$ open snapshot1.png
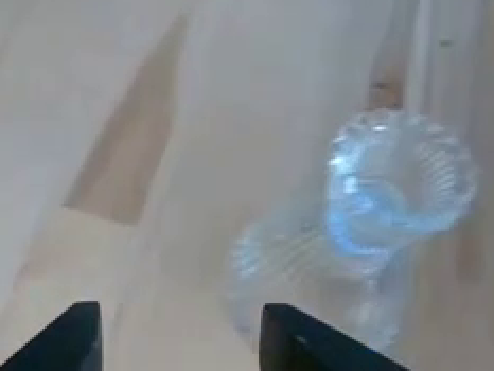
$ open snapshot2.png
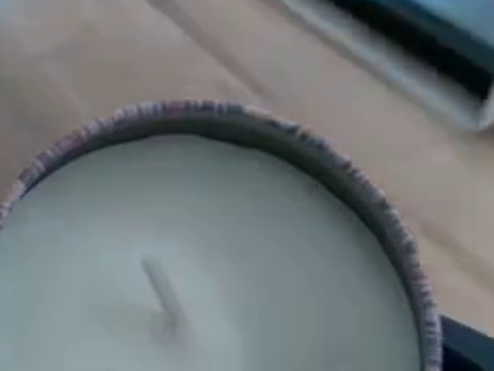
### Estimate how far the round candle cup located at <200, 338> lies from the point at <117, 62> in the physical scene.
approximately 12.7 inches

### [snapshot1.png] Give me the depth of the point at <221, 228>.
approximately 10.9 inches

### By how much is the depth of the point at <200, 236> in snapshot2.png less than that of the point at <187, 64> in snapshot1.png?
8.8 inches

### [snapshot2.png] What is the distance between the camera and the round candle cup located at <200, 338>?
approximately 3.3 inches

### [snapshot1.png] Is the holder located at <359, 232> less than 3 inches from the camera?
nope

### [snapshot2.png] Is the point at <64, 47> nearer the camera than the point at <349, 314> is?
nope

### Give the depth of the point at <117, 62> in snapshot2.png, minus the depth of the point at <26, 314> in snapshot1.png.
5.6 inches

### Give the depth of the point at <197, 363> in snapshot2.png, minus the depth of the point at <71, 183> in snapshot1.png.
-7.6 inches

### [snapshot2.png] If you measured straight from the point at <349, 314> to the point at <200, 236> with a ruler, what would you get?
approximately 0.8 inches

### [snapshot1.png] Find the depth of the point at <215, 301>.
approximately 10.3 inches

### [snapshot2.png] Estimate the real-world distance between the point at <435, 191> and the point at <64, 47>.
approximately 8.5 inches

